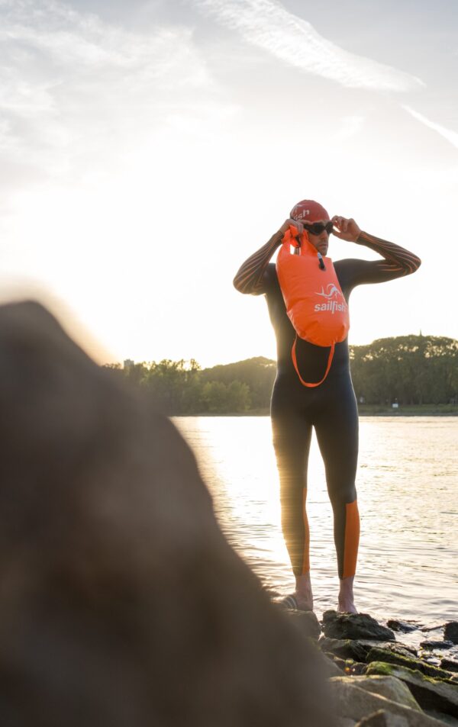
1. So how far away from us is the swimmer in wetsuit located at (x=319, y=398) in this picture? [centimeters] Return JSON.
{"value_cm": 490.1}
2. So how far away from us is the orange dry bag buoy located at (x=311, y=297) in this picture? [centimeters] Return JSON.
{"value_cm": 478.7}
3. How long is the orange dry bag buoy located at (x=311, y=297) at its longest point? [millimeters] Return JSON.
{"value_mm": 661}
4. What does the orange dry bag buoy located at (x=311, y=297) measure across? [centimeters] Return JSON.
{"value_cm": 24.4}
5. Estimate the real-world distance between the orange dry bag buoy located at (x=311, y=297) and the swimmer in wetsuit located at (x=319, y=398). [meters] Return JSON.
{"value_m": 0.450}
